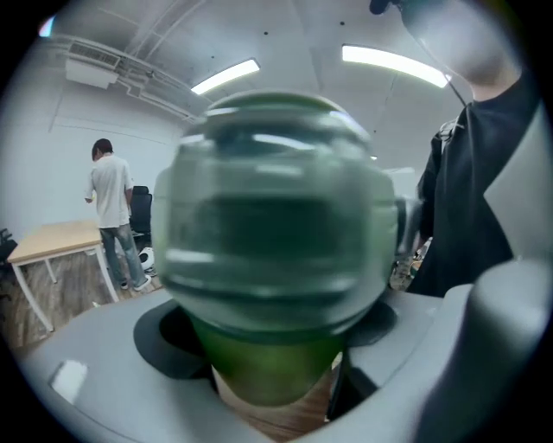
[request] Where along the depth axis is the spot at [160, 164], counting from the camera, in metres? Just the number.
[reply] 2.27
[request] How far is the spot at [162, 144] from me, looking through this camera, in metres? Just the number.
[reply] 2.17
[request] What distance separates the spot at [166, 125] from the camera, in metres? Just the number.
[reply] 2.07
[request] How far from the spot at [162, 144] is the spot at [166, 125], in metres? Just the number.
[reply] 0.46
